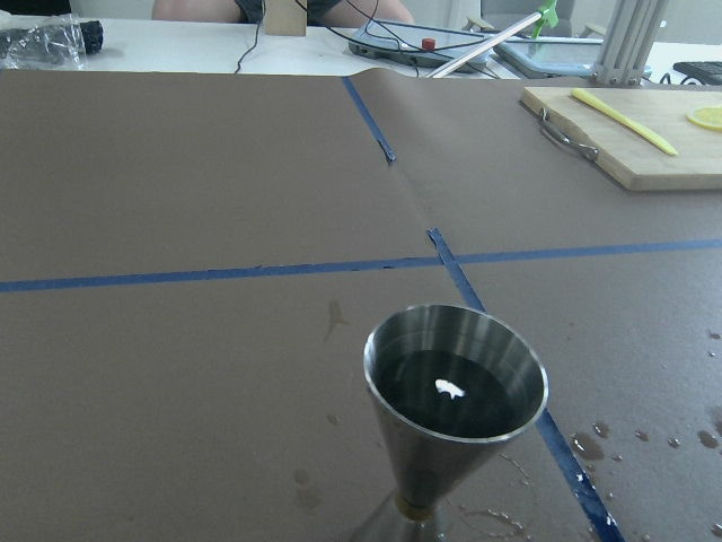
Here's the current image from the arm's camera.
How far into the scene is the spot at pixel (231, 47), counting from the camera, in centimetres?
Estimated at 108.6 centimetres.
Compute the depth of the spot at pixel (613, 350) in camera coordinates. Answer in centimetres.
Depth: 31.6 centimetres.
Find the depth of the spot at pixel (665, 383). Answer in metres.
Its depth is about 0.299 metres.
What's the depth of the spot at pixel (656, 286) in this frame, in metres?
Maybe 0.374 metres.
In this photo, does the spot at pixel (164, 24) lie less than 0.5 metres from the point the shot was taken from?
no
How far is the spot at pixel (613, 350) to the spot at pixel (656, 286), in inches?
The distance is about 3.5 inches.
